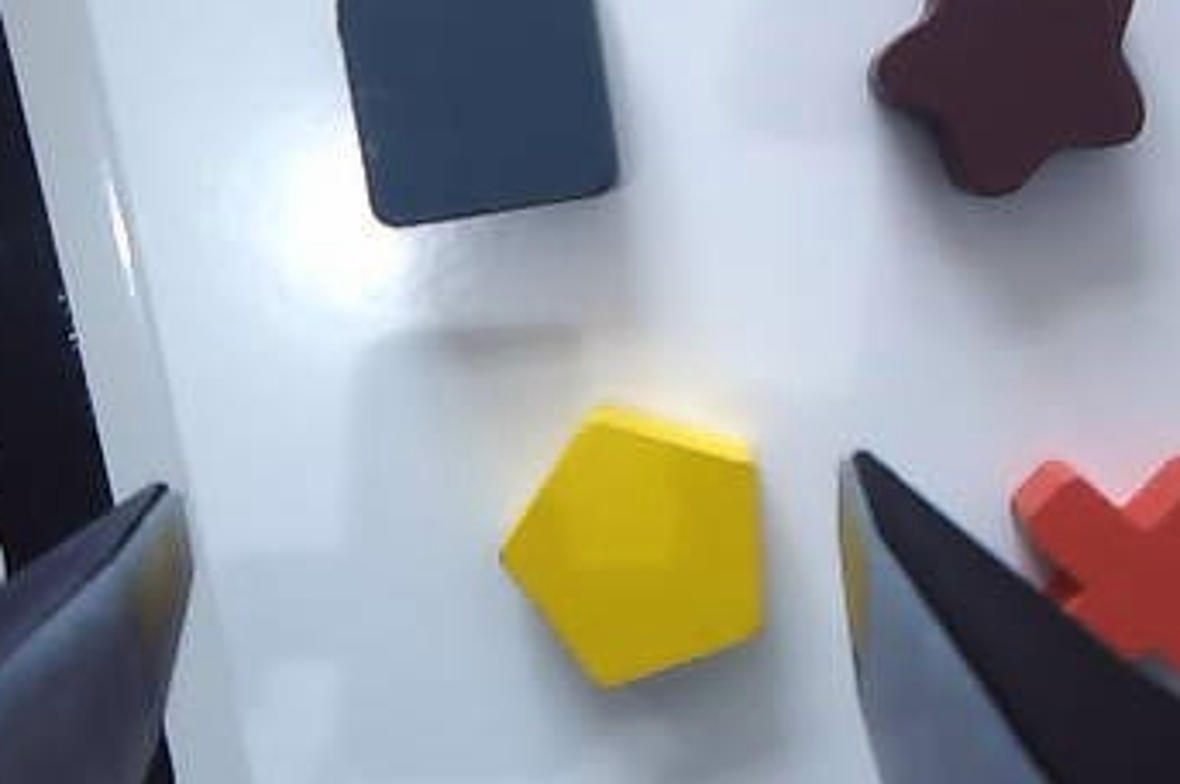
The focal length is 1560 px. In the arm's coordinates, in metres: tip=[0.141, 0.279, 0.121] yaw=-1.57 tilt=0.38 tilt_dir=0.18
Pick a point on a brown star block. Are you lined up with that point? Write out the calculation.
Brown star block: pixel (1013, 70)
Going straight down, the gripper lands at: (558, 394)
Offset right in the picture ≈ 0.053 m
Offset up in the picture ≈ 0.046 m
Picture right, in the arm's axes = (cos(yaw), sin(yaw)) = (cos(-1.57), sin(-1.57)) = (0.001, -1.000)
Picture up, in the arm's axes = (-sin(yaw), cos(yaw)) = (1.000, 0.001)
Move = offset right × picture right + offset up × picture up = 0.053 × (0.001, -1.000) + 0.046 × (1.000, 0.001) = (0.046, -0.053) m
Goal = tip + move = (0.141, 0.279) + (0.046, -0.053) = (0.187, 0.226) m
Length of the move = √(0.046² + (-0.053)²) = 0.070 m
Lined up (within 0.02 m)? 0.070 ≥ 0.02, so no
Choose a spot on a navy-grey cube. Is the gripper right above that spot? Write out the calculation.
Navy-grey cube: pixel (479, 53)
Going straight down, the gripper lands at: (558, 394)
Offset right in the picture ≈ -0.012 m
Offset up in the picture ≈ 0.044 m
Picture right, in the arm's axes = (cos(yaw), sin(yaw)) = (cos(-1.57), sin(-1.57)) = (0.001, -1.000)
Picture up, in the arm's axes = (-sin(yaw), cos(yaw)) = (1.000, 0.001)
Move = offset right × picture right + offset up × picture up = -0.012 × (0.001, -1.000) + 0.044 × (1.000, 0.001) = (0.044, 0.012) m
Goal = tip + move = (0.141, 0.279) + (0.044, 0.012) = (0.185, 0.291) m
Length of the move = √(0.044² + 0.012²) = 0.046 m
Lined up (within 0.02 m)? 0.046 ≥ 0.02, so no
